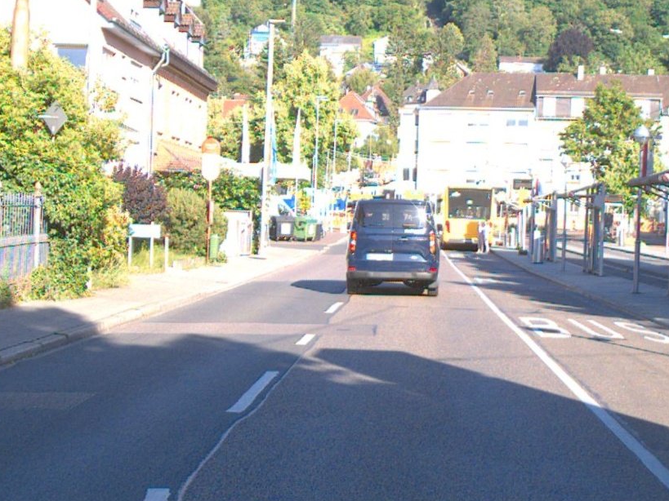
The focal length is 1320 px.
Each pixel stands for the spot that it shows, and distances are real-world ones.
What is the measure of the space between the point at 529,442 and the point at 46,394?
4622mm

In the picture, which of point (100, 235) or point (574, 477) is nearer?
point (574, 477)

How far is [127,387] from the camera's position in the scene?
40.4ft

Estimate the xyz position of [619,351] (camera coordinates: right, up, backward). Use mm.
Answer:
(3609, -1221, -16791)

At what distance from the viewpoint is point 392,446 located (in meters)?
9.22

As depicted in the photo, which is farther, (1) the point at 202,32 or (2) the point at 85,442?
(1) the point at 202,32

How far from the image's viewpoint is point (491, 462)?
347 inches

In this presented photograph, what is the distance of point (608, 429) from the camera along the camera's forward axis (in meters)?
10.2

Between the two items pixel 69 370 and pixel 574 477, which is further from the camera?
pixel 69 370

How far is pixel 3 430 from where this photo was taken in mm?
9847

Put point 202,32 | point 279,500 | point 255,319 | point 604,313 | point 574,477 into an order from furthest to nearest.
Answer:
point 202,32 → point 604,313 → point 255,319 → point 574,477 → point 279,500

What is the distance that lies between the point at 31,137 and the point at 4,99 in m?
0.78

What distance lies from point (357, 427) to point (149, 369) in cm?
440

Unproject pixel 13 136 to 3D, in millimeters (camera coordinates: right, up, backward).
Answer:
(-5386, 1818, -22025)

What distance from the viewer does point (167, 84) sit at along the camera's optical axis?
54699 mm

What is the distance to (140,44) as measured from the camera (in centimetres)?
4762

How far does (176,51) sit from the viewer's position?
5743 centimetres

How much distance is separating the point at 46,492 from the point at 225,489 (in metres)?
1.03

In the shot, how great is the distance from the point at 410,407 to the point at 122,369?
4.02 m

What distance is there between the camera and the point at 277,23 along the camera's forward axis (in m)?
50.5

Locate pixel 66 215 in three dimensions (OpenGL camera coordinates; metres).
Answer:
(-4.48, 0.56, -21.97)

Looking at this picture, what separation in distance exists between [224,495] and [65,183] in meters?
15.2

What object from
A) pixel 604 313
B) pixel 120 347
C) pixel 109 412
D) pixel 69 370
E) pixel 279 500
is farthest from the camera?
pixel 604 313
